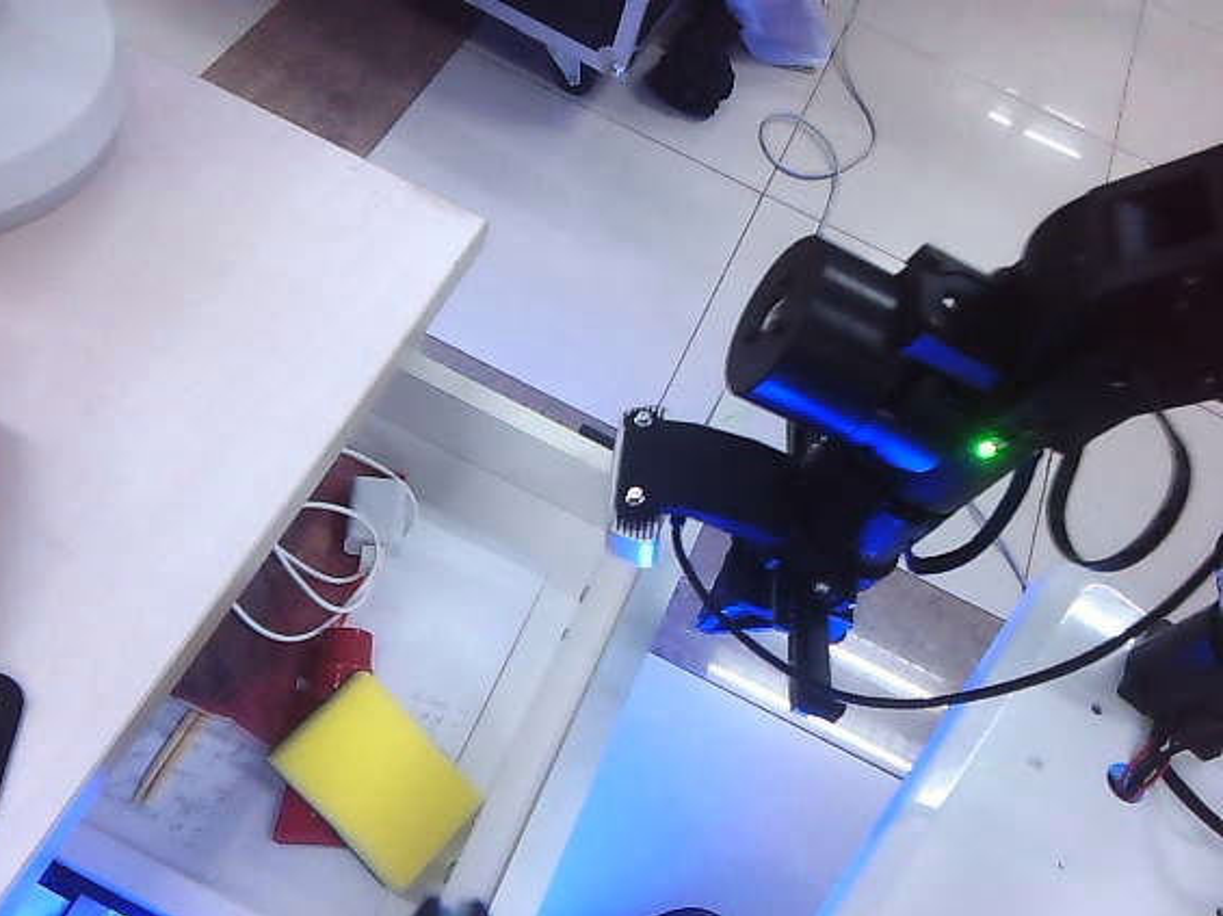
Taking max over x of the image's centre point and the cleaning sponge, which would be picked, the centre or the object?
The centre.

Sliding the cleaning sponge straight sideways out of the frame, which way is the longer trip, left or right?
Right.

